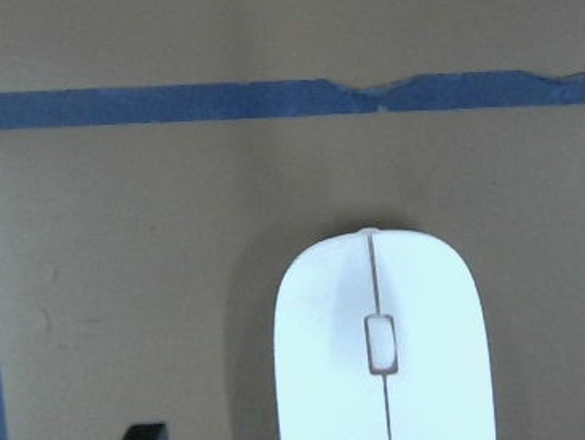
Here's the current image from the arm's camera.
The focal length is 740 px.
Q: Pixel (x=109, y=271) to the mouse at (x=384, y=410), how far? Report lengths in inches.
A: 3.4 inches.
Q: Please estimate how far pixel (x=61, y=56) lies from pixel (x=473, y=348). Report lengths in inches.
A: 5.3 inches.
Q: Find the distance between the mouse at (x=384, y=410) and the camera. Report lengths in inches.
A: 7.8 inches.
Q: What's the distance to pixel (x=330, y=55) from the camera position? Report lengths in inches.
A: 7.8 inches.
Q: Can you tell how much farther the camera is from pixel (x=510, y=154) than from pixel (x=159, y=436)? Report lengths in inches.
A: 2.3 inches.
